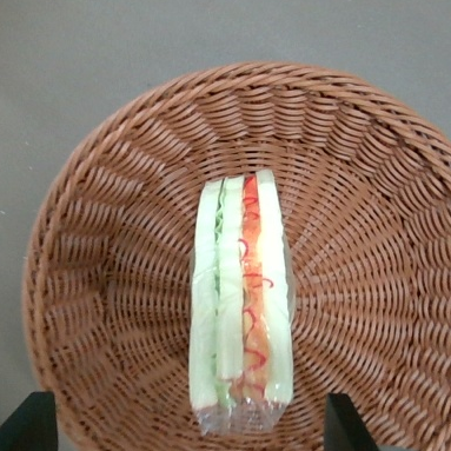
Prompt: Hey, if someone wanted to slide the basket seen at (x=384, y=259) so it lines up with the gripper, would they push it right or left in the photo? Return JSON.
Response: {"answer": "left"}

Prompt: In this photo, is the sandwich seen at (x=241, y=304) on the right or the left side of the gripper? Return JSON.
Response: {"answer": "right"}

